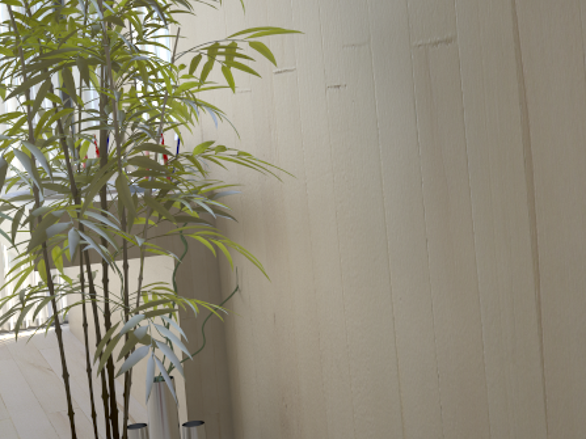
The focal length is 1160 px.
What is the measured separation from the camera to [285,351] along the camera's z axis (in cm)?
297

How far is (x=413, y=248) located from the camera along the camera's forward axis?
7.07 ft

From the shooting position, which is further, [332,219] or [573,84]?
[332,219]

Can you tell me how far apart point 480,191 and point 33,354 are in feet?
12.3

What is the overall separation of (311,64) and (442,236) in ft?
2.23

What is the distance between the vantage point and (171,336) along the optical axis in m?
2.12

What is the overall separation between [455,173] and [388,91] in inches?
11.4

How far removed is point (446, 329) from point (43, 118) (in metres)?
0.84

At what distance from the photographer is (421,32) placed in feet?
6.60

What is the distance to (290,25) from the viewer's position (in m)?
2.66

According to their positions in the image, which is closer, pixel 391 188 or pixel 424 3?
pixel 424 3

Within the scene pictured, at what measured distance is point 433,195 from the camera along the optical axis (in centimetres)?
205

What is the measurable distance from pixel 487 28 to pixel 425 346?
0.65 meters

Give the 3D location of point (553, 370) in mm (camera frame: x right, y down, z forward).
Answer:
(387, 222, 1729)

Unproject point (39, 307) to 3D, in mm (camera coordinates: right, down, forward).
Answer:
(-456, 156, 2150)

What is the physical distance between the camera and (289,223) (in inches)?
111

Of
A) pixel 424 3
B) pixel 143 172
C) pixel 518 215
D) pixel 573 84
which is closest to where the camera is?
pixel 573 84

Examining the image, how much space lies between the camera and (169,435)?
322cm

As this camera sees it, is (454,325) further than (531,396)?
Yes

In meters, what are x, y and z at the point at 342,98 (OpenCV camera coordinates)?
(0.10, -0.25, 2.40)

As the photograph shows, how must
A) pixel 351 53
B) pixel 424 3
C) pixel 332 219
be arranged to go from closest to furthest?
pixel 424 3
pixel 351 53
pixel 332 219

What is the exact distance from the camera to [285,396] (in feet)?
9.88

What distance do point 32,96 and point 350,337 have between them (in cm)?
361
